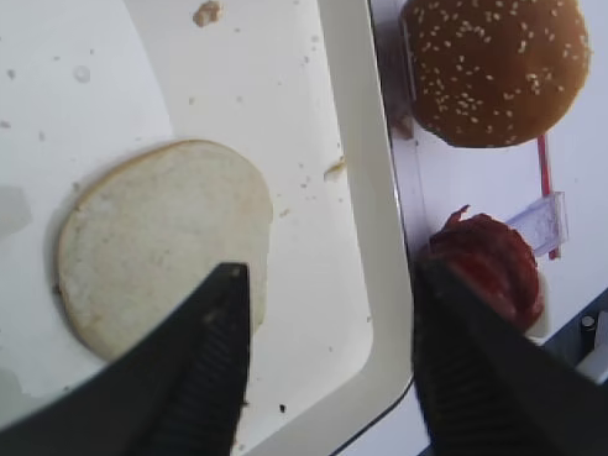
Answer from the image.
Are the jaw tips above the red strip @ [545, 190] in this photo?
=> no
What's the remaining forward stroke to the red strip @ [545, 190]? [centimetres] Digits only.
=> 29
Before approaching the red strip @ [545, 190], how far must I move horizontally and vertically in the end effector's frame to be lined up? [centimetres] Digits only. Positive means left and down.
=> -16, 11
